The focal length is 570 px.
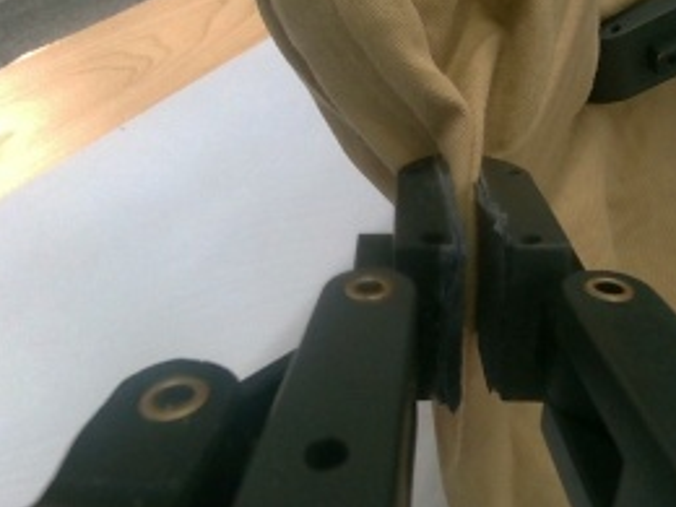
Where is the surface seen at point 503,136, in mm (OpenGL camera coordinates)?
(34, 24, -113)

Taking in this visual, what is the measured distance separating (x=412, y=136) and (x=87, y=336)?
6.49 inches

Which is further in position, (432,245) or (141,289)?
(141,289)

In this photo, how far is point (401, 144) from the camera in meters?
0.106

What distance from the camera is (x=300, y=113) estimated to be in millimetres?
292

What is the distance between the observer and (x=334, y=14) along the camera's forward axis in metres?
0.094

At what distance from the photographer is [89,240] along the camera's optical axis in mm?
246

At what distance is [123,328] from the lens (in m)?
0.222

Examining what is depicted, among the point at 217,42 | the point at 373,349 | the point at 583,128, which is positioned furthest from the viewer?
the point at 217,42

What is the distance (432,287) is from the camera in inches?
3.26

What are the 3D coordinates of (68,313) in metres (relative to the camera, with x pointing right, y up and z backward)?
(-0.099, -0.022, -0.226)

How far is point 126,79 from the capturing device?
1.099 feet

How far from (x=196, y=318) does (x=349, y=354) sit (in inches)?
6.66

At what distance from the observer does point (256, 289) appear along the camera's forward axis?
0.764 feet

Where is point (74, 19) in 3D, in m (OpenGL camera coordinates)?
(-0.601, 0.541, -1.404)

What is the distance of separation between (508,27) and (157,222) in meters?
0.181

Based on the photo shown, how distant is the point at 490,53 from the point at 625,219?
0.257 feet

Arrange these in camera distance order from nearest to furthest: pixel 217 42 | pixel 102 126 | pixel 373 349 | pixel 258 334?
pixel 373 349 → pixel 258 334 → pixel 102 126 → pixel 217 42

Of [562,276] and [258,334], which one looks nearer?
[562,276]

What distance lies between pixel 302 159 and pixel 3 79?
0.178 m

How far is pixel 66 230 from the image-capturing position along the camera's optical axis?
0.248 m

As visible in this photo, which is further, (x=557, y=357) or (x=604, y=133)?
(x=604, y=133)

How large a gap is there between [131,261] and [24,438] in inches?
2.88
